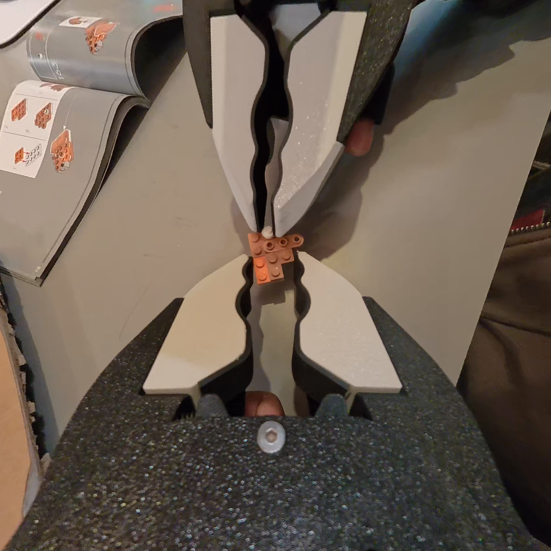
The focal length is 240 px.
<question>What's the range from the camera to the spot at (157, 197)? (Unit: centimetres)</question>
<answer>19.7 centimeters</answer>
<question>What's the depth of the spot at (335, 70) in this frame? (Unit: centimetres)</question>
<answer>9.3 centimeters</answer>
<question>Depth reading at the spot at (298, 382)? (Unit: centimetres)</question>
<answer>7.7 centimeters</answer>
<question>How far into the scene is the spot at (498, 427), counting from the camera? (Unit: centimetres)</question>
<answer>15.7 centimeters</answer>
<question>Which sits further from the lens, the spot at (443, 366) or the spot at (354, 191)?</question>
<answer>the spot at (354, 191)</answer>
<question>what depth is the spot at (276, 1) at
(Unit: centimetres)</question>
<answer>10.1 centimeters</answer>
